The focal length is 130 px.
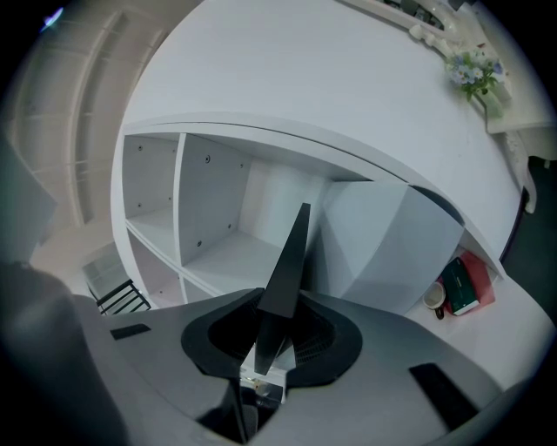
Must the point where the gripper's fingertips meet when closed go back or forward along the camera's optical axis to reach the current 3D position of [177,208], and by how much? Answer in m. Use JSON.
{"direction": "forward", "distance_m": 0.089}

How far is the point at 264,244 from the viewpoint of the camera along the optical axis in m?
0.427

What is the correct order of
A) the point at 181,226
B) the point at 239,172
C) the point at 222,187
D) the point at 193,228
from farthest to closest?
1. the point at 239,172
2. the point at 222,187
3. the point at 193,228
4. the point at 181,226

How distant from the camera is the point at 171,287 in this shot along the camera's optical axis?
54.7cm

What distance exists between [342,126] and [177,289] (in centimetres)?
96.1

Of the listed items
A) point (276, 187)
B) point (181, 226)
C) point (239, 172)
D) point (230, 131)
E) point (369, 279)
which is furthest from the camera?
point (276, 187)

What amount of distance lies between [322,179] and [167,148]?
20.89 inches

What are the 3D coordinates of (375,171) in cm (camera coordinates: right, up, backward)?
(9.8, 5.3, -10.9)

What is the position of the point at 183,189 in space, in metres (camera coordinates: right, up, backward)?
(-0.159, 0.057, -0.191)

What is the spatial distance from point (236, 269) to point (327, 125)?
43.8 cm

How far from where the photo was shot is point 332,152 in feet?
0.380

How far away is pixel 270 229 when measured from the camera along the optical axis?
0.428 metres

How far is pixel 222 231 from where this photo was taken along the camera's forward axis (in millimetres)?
368

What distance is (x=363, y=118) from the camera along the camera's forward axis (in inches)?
10.22

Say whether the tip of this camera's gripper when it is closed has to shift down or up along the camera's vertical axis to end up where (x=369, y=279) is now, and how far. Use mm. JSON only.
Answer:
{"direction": "up", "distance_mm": 22}

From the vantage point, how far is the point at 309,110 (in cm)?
29.1

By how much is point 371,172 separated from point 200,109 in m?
0.555

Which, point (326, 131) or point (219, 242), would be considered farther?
point (219, 242)

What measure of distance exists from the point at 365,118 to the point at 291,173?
0.848ft

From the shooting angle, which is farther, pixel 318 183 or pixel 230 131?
pixel 318 183

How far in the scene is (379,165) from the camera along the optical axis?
0.107m

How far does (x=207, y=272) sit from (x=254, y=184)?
27.8 cm

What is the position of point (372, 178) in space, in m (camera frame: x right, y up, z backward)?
(0.095, 0.046, -0.112)

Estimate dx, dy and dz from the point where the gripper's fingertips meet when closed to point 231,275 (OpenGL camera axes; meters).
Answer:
(-0.094, -0.063, -0.168)

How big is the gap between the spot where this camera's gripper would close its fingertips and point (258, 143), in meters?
0.154

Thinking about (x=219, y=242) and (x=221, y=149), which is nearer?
(x=221, y=149)

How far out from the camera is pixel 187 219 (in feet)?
0.739
